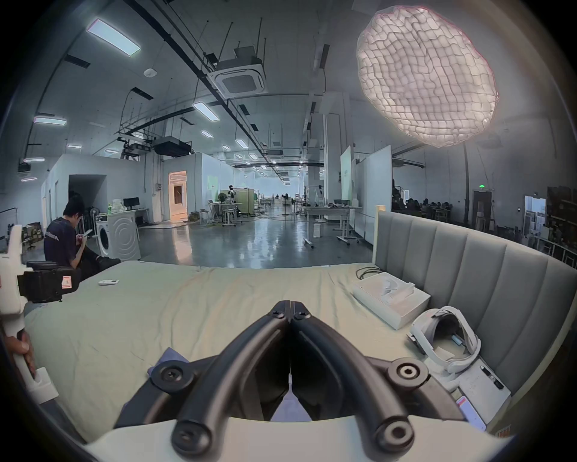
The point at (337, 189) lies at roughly 5.80 metres from the camera.
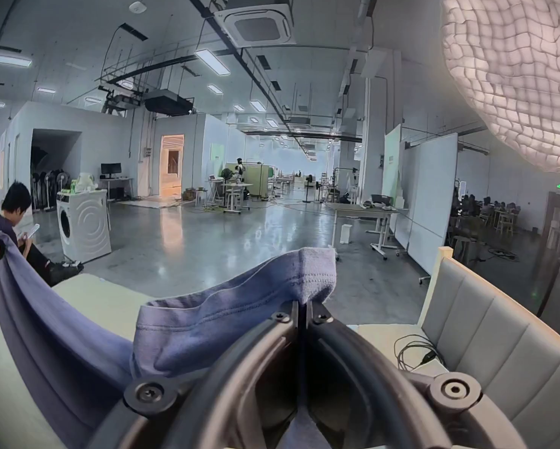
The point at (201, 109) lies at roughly 6.85 metres from the camera.
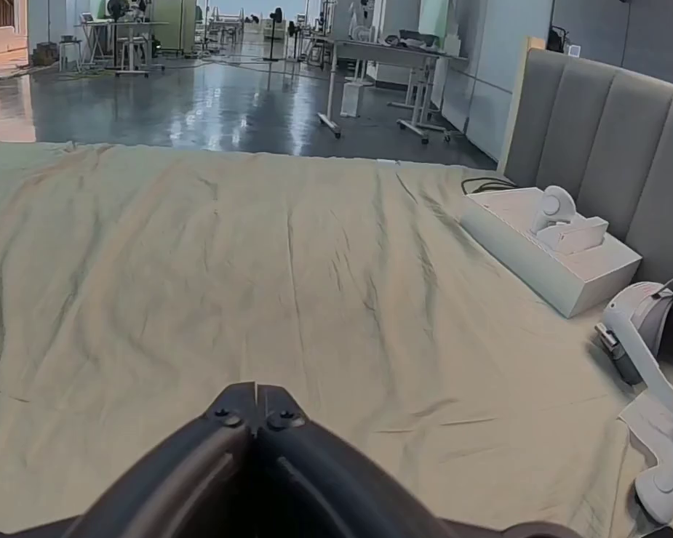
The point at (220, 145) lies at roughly 2.72 metres from the camera.
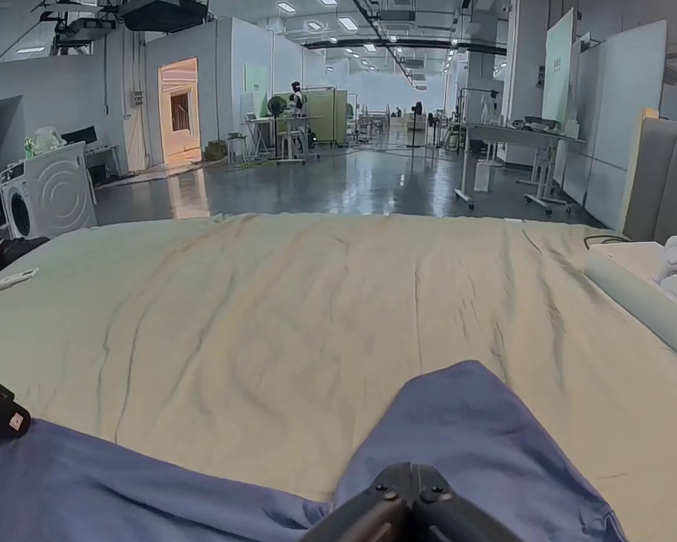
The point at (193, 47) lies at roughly 6.16 metres from the camera.
